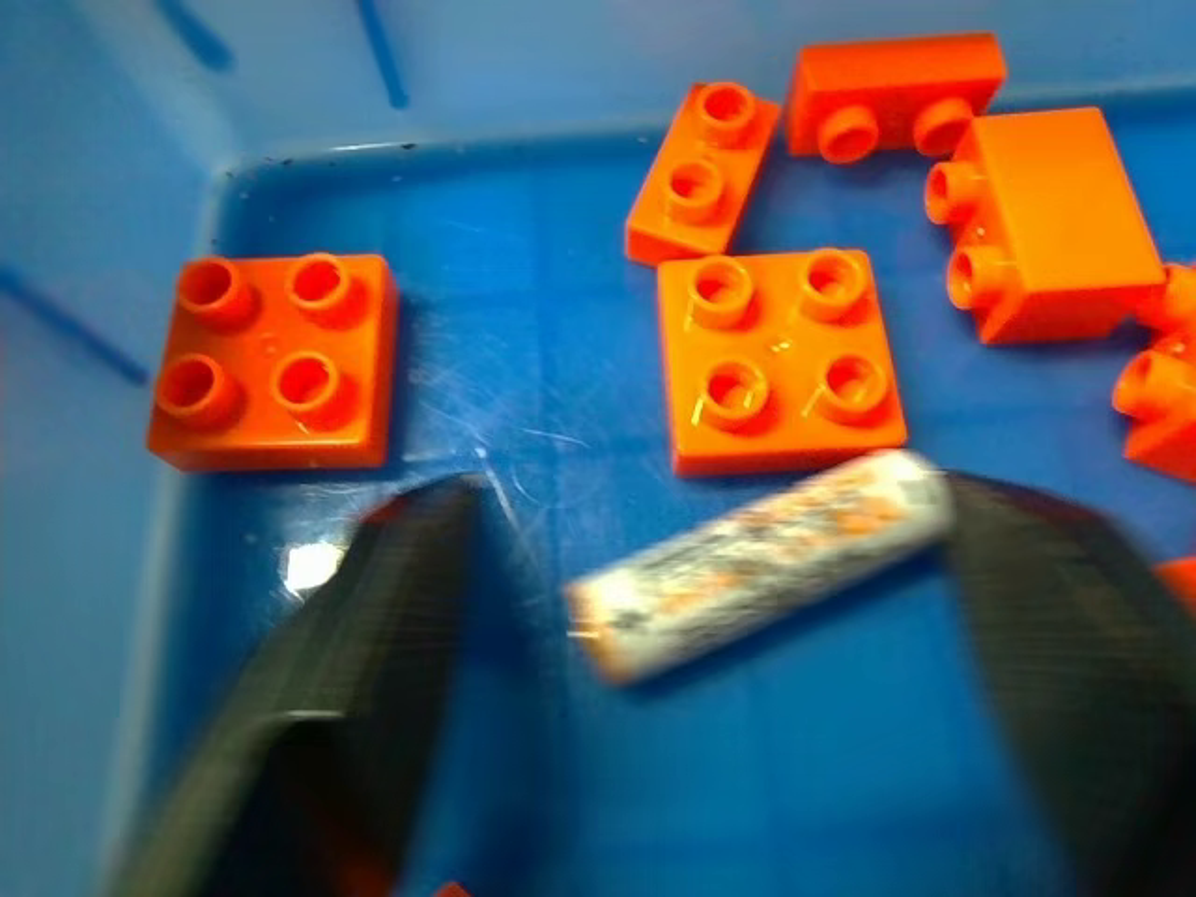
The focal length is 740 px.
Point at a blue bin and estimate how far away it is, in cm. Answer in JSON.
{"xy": [113, 563], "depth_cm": 9.8}
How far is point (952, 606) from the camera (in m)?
0.103
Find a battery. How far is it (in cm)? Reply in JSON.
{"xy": [757, 563], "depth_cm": 9.5}
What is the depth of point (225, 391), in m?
0.100
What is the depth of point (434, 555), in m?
0.080
